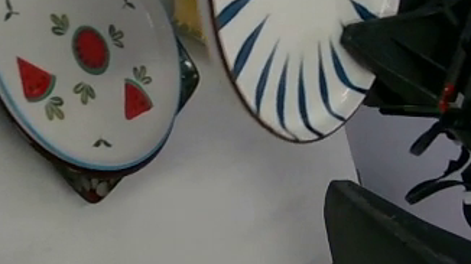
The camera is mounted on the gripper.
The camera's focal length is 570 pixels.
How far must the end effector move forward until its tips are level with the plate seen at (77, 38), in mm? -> 259 mm
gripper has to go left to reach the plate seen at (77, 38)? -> yes
